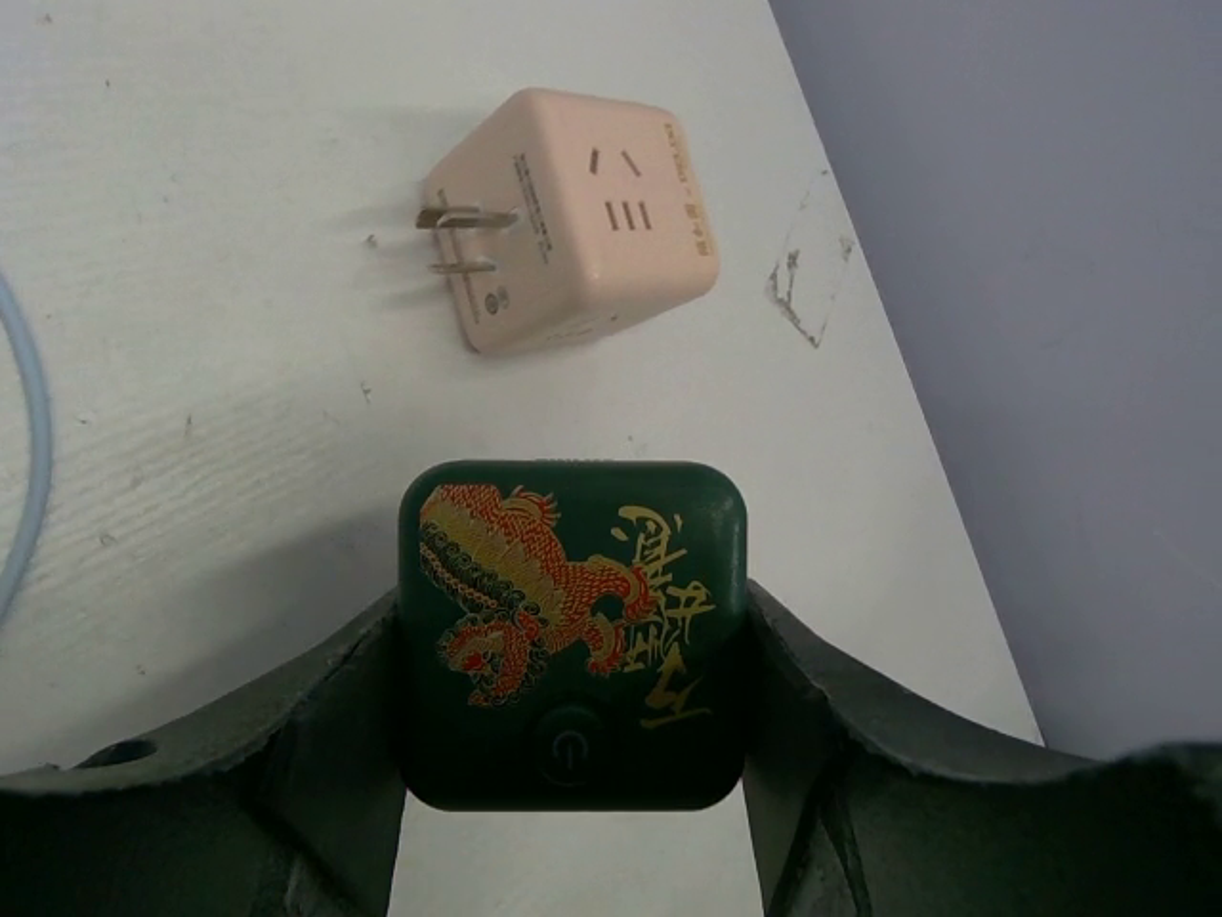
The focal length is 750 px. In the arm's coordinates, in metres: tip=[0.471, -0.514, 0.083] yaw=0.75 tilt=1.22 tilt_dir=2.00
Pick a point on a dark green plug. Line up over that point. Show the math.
Dark green plug: at (571, 631)
Where the gripper would land: (582, 587)
Error right in the picture ≈ -0.024 m
Error up in the picture ≈ -0.011 m
Picture right, in the arm's axes = (cos(yaw), sin(yaw)) = (cos(0.75), sin(0.75)) = (0.732, 0.682)
Picture up, in the arm's axes = (-sin(yaw), cos(yaw)) = (-0.682, 0.732)
Move = error right × picture right + error up × picture up = -0.024 × (0.732, 0.682) + (-0.011) × (-0.682, 0.732) = (-0.010, -0.024) m
New position = tip + move = (0.471, -0.514) + (-0.010, -0.024) = (0.461, -0.538) m
Distance to move = √((-0.010)² + (-0.024)²) = 0.026 m
Lined up to begin with (within 0.02 m)? 0.026 ≥ 0.02, so no
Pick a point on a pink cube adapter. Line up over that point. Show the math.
Pink cube adapter: at (573, 211)
Where the gripper would land: (582, 587)
Error right in the picture ≈ 0.001 m
Error up in the picture ≈ 0.089 m
Picture right, in the arm's axes = (cos(yaw), sin(yaw)) = (cos(0.75), sin(0.75)) = (0.732, 0.682)
Picture up, in the arm's axes = (-sin(yaw), cos(yaw)) = (-0.682, 0.732)
Move = error right × picture right + error up × picture up = 0.001 × (0.732, 0.682) + 0.089 × (-0.682, 0.732) = (-0.060, 0.066) m
New position = tip + move = (0.471, -0.514) + (-0.060, 0.066) = (0.411, -0.448) m
Distance to move = √((-0.060)² + 0.066²) = 0.089 m
Lined up to begin with (within 0.02 m)? 0.089 ≥ 0.02, so no
